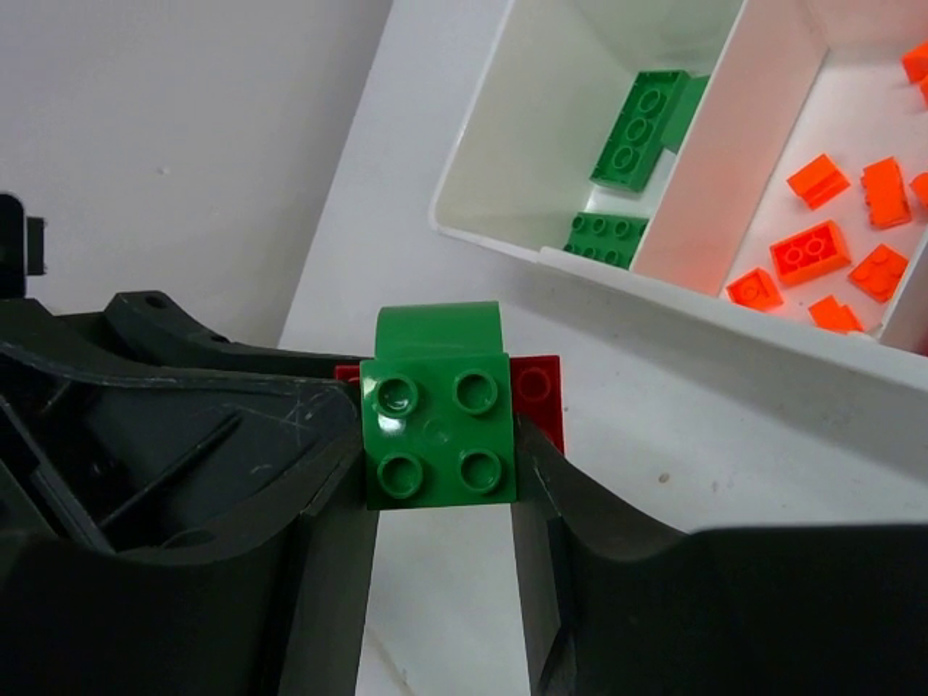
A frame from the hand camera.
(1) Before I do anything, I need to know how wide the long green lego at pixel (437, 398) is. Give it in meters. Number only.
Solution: 0.032
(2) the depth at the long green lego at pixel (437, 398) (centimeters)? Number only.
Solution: 12.5
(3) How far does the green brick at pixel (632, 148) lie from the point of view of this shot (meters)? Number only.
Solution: 0.307
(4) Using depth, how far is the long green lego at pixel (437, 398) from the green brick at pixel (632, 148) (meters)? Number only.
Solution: 0.238
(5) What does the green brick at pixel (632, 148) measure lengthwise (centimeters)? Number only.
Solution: 6.5
